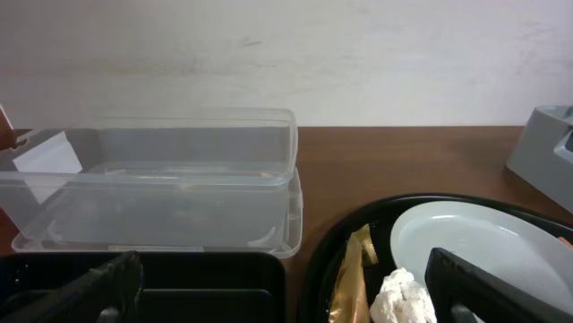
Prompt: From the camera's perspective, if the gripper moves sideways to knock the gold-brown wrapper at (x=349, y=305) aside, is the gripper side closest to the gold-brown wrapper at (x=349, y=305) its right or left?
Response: Right

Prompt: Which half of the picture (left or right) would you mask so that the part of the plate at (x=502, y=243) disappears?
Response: Right

